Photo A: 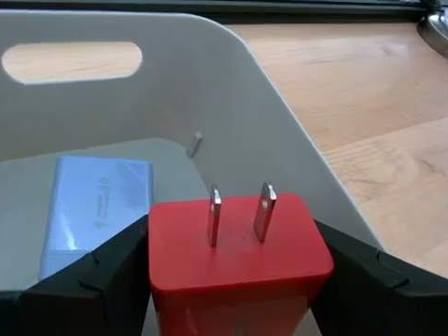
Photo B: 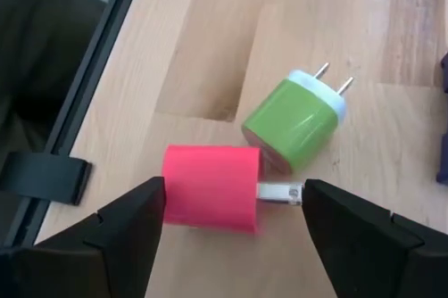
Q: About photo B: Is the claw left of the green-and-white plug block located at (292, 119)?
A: Yes
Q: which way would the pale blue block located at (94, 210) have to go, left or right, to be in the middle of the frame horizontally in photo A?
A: Right
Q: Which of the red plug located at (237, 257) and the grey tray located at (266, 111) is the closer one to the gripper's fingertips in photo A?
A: The red plug
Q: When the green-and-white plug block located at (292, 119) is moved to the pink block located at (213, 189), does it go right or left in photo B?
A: Left
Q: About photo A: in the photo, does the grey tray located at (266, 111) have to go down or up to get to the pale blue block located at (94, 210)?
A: Down
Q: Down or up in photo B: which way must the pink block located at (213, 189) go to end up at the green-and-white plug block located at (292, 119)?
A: Up
